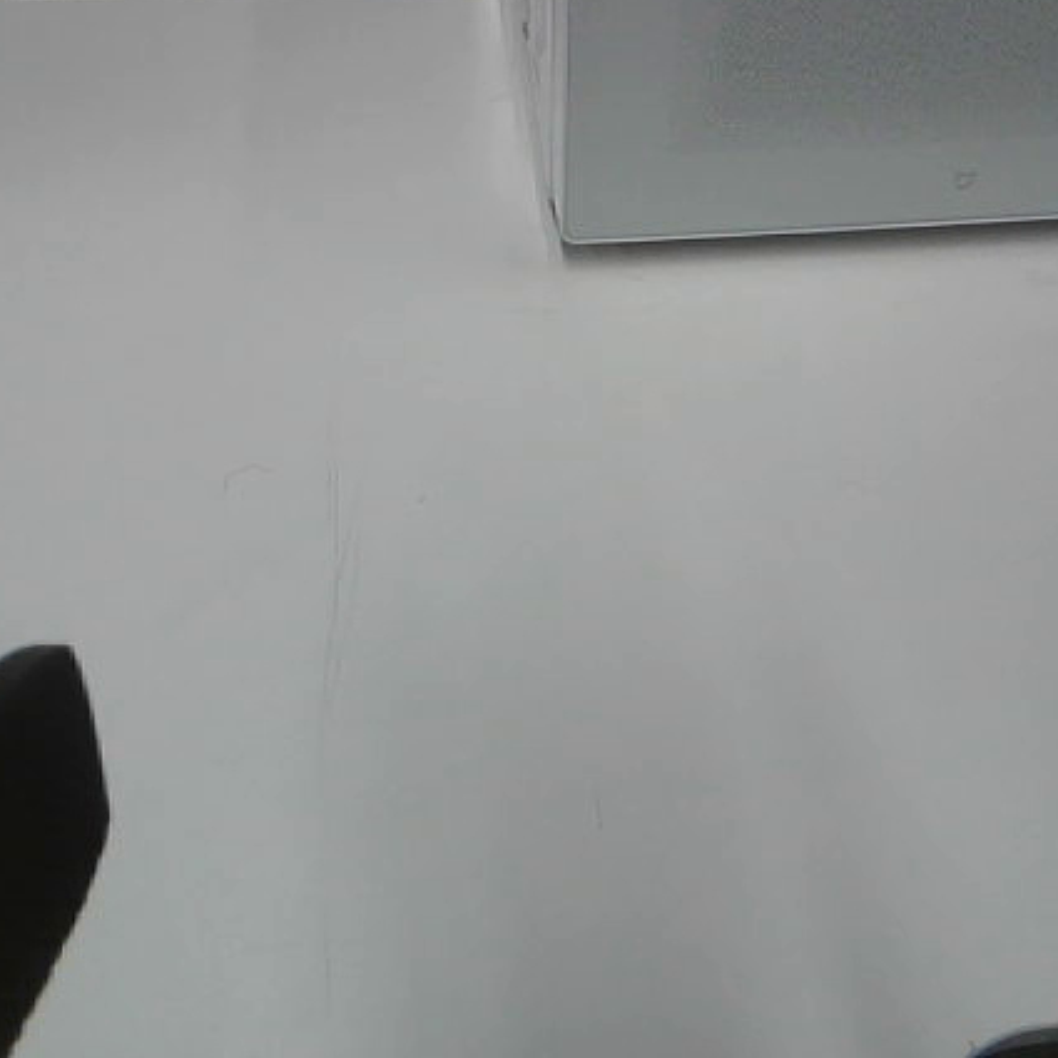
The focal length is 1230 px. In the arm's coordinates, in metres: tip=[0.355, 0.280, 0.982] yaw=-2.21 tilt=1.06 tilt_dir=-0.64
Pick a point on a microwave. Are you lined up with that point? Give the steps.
Microwave: at (770, 48)
Going straight down, the gripper lands: below the picture
Offset right in the picture ≈ 0.070 m
Offset up in the picture ≈ 0.347 m
Picture right, in the arm's axes = (cos(yaw), sin(yaw)) = (cos(-2.21), sin(-2.21)) = (-0.597, -0.803)
Picture up, in the arm's axes = (-sin(yaw), cos(yaw)) = (0.803, -0.597)
Move = offset right × picture right + offset up × picture up = 0.070 × (-0.597, -0.803) + 0.347 × (0.803, -0.597) = (0.237, -0.263) m
Target = tip + move = (0.355, 0.280) + (0.237, -0.263) = (0.592, 0.017) m
Distance to move = √(0.237² + (-0.263)²) = 0.354 m
Lined up (within 0.02 m)? 0.354 ≥ 0.02, so no
